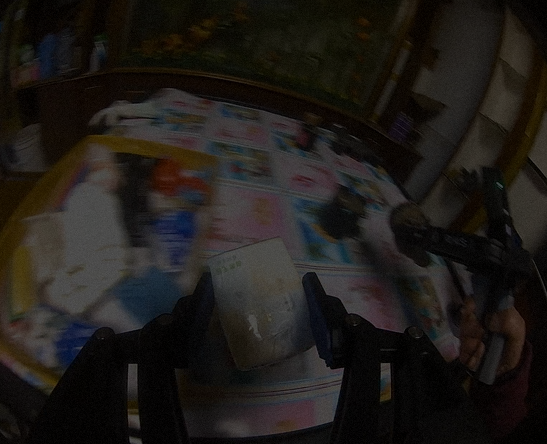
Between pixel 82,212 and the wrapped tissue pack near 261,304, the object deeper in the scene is pixel 82,212.
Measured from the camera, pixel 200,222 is 22 centimetres away.
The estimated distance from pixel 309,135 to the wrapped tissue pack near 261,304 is 46 centimetres.
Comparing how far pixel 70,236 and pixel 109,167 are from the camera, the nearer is pixel 70,236.
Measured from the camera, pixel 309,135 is 49 centimetres away.
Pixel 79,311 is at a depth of 11 centimetres.
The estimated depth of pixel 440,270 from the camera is 37 centimetres.
